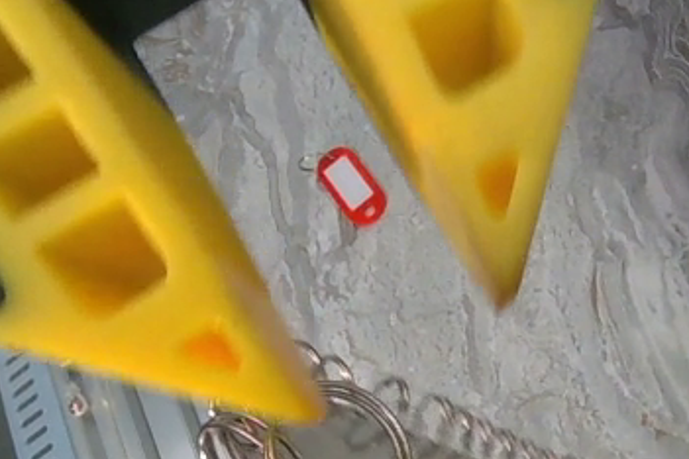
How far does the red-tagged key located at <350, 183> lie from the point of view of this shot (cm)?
38.8
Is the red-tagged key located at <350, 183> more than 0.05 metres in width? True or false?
False.
